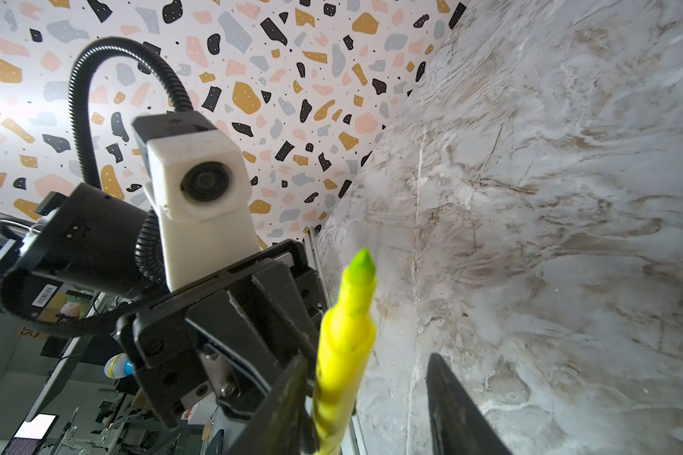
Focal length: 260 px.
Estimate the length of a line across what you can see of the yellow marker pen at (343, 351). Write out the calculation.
Real size ~ 1.4 cm
Opposite edges: (318, 348), (369, 354)
Size in pixels = sqrt((369 - 318)**2 + (354 - 348)**2) = 51 px
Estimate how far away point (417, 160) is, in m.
0.488
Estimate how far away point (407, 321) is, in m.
0.342
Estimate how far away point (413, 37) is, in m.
0.659
